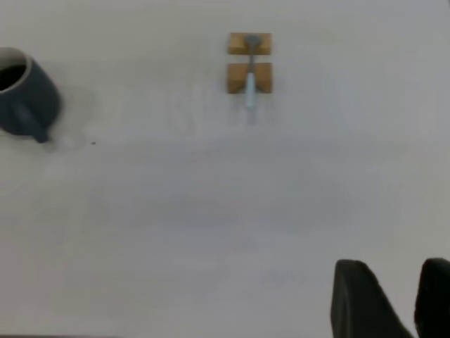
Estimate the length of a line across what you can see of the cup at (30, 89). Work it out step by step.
Real size ≈ 9.4 cm
Opposite edges: (30, 57), (30, 136)
Apparent size = 136 − 57 = 79 px
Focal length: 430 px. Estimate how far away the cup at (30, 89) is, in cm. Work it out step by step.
Distance = focal length × real size ÷ apparent size = 430 × 9.4 ÷ 79 = 51.2 cm
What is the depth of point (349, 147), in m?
0.536
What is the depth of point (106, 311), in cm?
45.7
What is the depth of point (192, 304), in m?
0.455
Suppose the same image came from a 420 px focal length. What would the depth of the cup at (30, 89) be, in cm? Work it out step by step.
Distance = focal length × real size ÷ apparent size = 420 × 9.4 ÷ 79 = 50.0 cm
